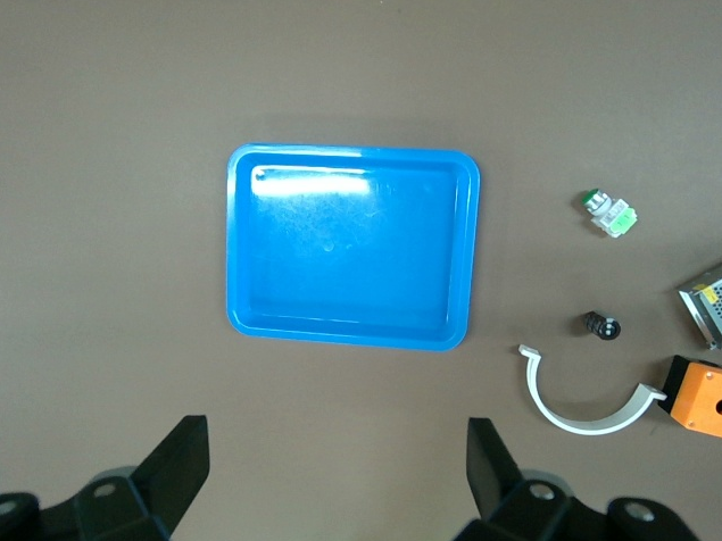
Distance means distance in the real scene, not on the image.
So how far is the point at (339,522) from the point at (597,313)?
approx. 49.7 centimetres
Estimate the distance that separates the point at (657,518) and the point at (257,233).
approx. 58.7 centimetres
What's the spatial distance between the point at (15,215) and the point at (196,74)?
approx. 35.5 centimetres
